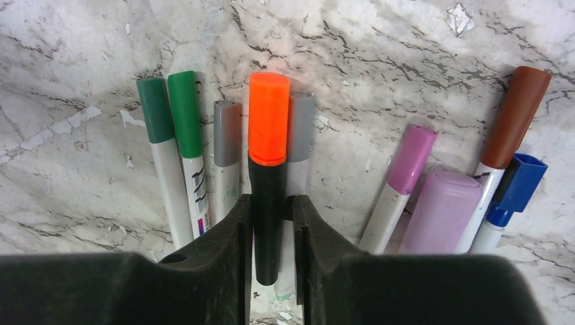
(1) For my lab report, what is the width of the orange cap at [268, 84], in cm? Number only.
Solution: 1.5
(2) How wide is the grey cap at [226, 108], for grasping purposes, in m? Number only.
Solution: 0.013
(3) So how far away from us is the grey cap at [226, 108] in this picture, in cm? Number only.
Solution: 13.6
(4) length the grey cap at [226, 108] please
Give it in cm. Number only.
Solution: 3.2
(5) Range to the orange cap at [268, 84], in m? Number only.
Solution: 0.108
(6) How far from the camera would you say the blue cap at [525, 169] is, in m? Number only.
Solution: 0.122
